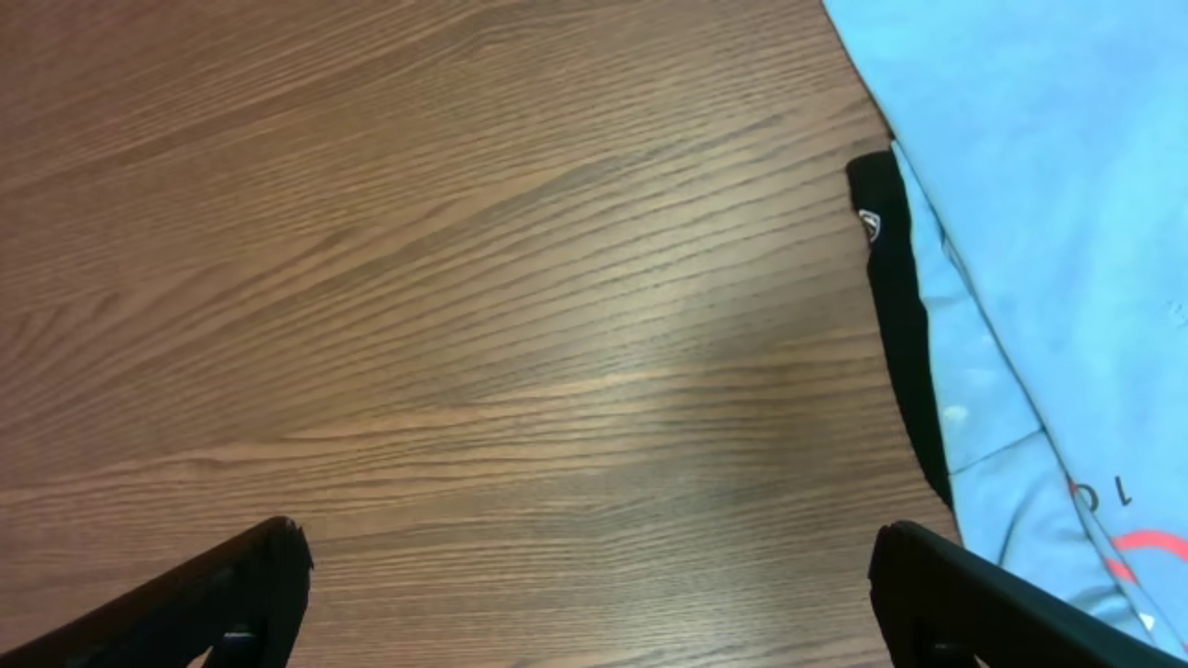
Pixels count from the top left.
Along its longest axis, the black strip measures 17.5 cm.
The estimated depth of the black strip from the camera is 30.2 cm.
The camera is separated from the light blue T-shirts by 27.0 cm.
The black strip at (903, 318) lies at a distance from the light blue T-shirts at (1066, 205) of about 8.3 cm.
